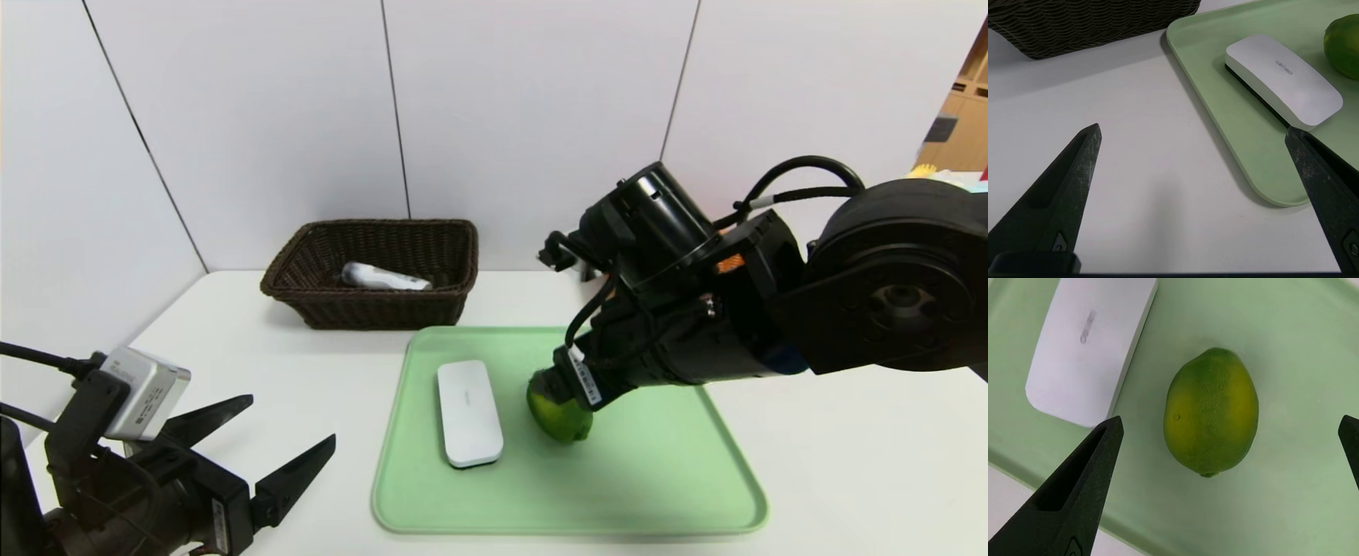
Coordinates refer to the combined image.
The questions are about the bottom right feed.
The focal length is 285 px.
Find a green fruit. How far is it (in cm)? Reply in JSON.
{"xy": [1211, 414], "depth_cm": 16.5}
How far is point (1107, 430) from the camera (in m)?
0.106
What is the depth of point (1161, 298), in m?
0.225
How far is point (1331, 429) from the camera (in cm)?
23.4
